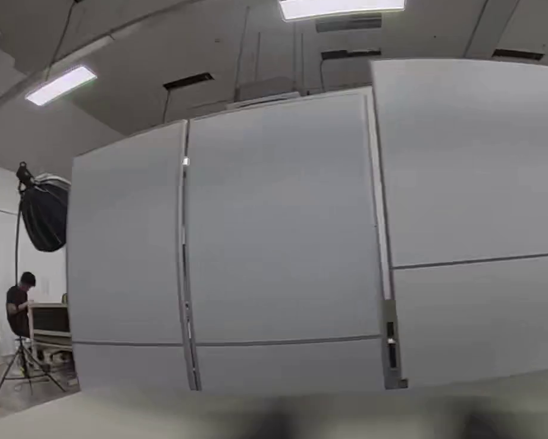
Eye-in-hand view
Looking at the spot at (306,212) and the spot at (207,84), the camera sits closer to the spot at (306,212).
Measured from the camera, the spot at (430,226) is 1.4 m away.
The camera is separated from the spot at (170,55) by 6.5 m.
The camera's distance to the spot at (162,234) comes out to 1.8 m.
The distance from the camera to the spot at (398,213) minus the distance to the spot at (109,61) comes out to -4.9 m.
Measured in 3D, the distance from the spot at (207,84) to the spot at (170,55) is 1.3 m.
